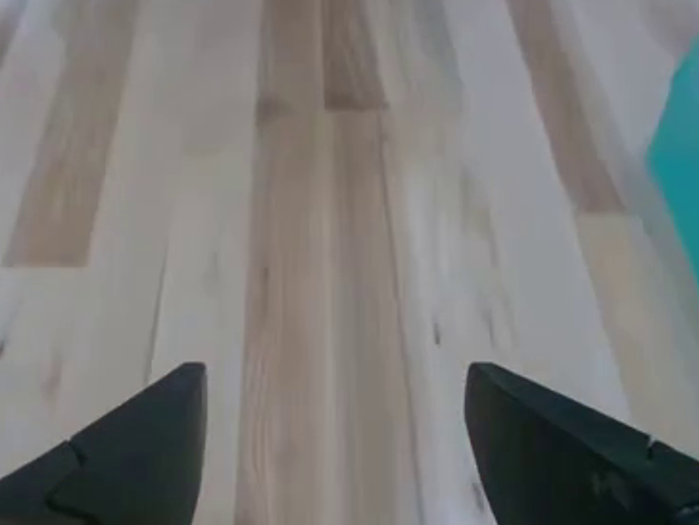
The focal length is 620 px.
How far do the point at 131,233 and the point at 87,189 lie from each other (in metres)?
0.044

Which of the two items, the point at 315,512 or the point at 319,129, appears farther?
the point at 319,129

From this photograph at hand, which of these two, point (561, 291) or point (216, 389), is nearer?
point (216, 389)

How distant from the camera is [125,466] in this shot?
2.50 inches

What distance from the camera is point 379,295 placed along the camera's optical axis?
1.049 ft

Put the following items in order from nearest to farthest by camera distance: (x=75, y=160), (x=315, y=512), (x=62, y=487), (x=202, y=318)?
(x=62, y=487) → (x=315, y=512) → (x=202, y=318) → (x=75, y=160)

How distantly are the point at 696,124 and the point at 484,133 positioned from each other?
107mm

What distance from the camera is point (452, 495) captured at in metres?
0.267

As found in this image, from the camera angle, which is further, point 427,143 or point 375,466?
point 427,143

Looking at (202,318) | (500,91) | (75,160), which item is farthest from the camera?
(500,91)

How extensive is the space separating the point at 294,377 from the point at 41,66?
0.285 metres

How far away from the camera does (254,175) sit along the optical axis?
359mm

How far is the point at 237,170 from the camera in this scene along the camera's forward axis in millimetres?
361

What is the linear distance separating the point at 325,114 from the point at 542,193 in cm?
13.6

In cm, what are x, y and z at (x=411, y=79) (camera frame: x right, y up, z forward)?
(3.9, 11.8, 41.3)

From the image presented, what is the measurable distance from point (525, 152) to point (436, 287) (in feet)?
0.367

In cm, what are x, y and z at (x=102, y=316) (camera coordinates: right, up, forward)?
(-12.4, -2.7, 30.1)

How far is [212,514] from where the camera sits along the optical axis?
0.254 meters

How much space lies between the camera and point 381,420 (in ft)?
0.927

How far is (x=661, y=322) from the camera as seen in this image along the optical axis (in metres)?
0.322

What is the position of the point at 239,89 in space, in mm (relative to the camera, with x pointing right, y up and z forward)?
(-72, 112, 399)

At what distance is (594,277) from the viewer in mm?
334

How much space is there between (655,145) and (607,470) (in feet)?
1.144
